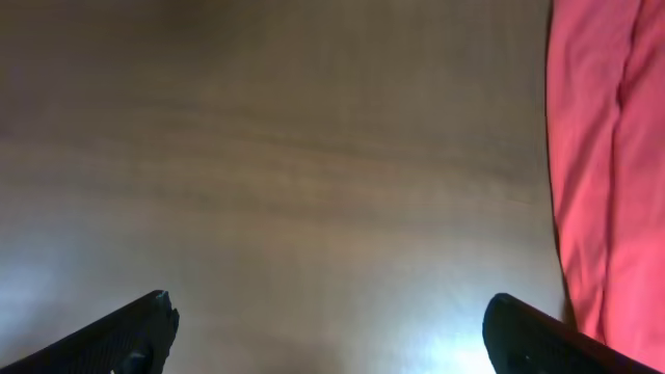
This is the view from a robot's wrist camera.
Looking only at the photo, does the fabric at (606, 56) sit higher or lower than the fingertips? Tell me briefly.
The fabric at (606, 56) is higher in the photo.
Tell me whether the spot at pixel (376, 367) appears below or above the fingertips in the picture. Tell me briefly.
In the picture, the spot at pixel (376, 367) is below the fingertips.
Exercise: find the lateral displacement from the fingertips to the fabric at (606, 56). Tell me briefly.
0.262 m right to line up with the fabric.
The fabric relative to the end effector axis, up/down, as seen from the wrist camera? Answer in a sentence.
Jog 0.052 m up.
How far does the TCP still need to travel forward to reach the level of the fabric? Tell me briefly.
0.272 m forward.
